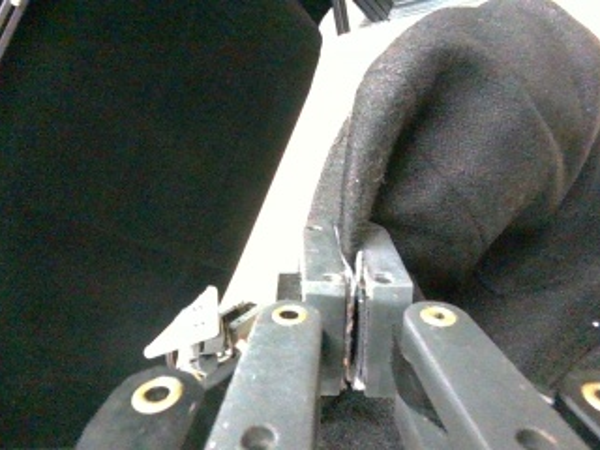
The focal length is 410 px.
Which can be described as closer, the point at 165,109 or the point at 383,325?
the point at 383,325

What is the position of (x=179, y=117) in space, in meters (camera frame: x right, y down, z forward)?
(-0.382, -0.341, 1.293)

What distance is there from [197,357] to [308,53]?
1.35 m

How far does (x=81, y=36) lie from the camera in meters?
1.08

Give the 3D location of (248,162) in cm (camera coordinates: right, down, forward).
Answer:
(-18.7, -22.8, 148.6)

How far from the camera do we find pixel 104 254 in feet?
4.18

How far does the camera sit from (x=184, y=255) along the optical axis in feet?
4.72

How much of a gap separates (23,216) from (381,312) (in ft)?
4.25

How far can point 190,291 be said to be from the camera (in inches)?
58.72

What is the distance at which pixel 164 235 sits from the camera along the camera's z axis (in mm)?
1373

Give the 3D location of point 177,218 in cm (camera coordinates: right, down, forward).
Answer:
(-41.4, -2.2, 138.3)

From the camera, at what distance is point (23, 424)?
4.203 feet

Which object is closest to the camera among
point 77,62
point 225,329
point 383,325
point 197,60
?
point 383,325

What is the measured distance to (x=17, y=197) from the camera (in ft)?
3.60

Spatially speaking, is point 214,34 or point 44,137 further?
point 214,34

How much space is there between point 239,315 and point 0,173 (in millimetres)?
944

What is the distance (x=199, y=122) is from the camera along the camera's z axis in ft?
4.39

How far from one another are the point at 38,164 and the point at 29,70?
23.9cm

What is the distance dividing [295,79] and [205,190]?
53.1cm

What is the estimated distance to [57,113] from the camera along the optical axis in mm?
1097

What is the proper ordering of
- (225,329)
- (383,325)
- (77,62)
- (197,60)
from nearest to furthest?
(383,325), (225,329), (77,62), (197,60)

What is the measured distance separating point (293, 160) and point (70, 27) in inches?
31.76
